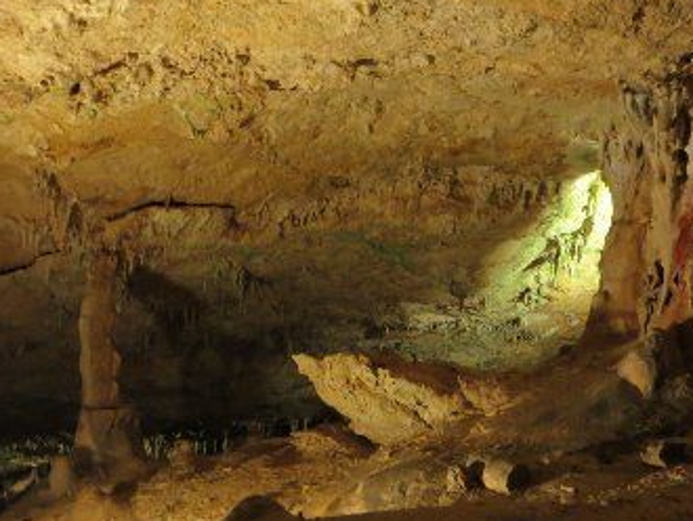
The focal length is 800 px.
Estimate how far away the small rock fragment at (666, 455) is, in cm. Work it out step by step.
Edge pixels: (639, 453), (686, 453)
Real size ≈ 28.4 cm
Apparent size = 686 − 639 = 47 px
Depth = focal length × real size / apparent size = 800 × 28.4 / 47 = 483.4 cm
